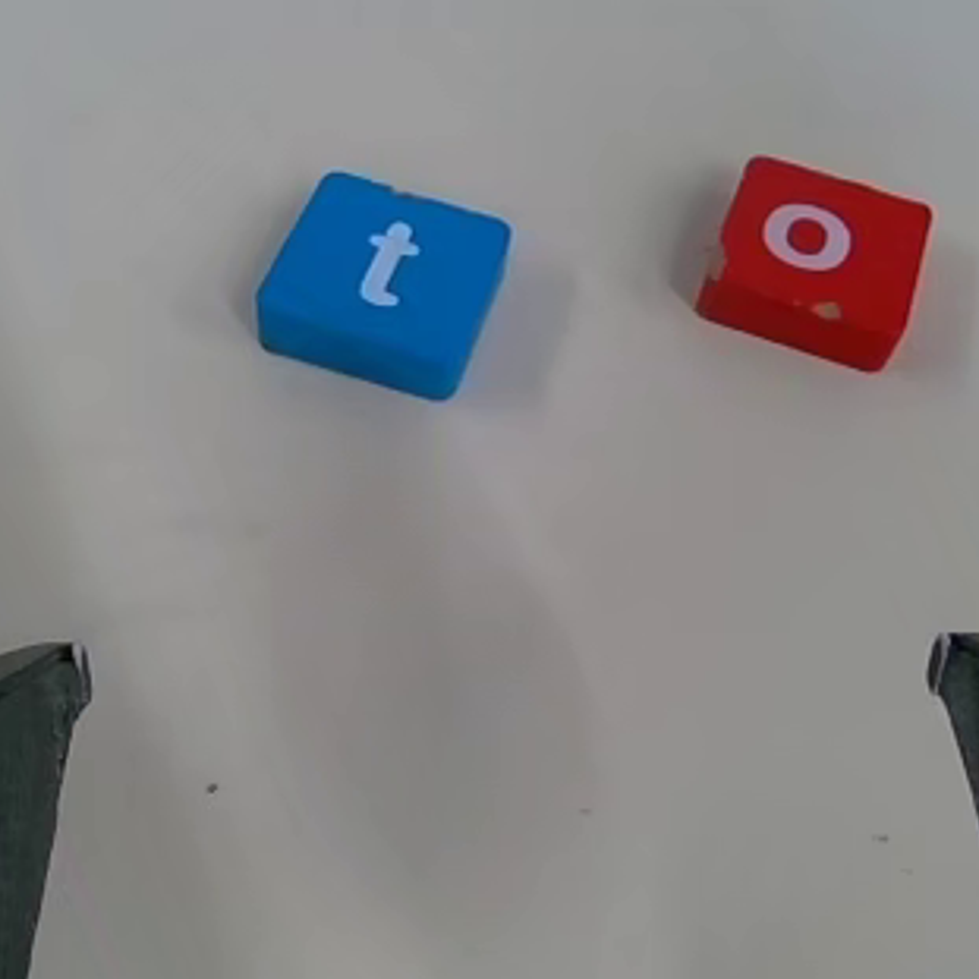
**Question:** Looking at the blue block, how wide is it?
**Answer:** 3.2 cm

**Question:** Estimate the camera's range to the blue block.
**Answer:** 18.2 cm

